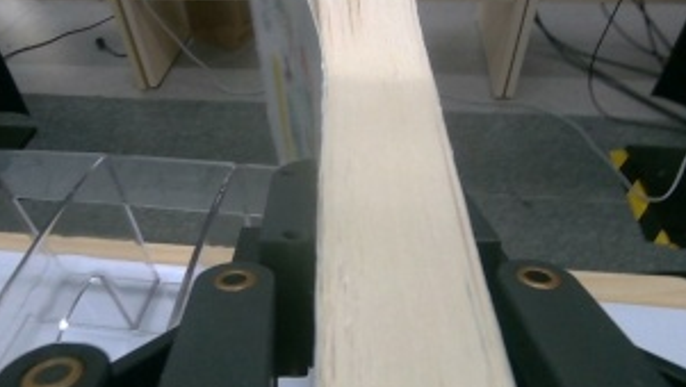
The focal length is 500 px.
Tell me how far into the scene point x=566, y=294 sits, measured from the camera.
7.1 centimetres
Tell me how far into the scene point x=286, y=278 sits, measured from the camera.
8.0 centimetres
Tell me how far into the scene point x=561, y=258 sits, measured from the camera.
120.2 centimetres
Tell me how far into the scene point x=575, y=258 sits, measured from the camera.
120.3 centimetres
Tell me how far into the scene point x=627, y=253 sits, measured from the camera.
121.3 centimetres
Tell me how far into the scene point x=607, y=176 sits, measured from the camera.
138.5 centimetres
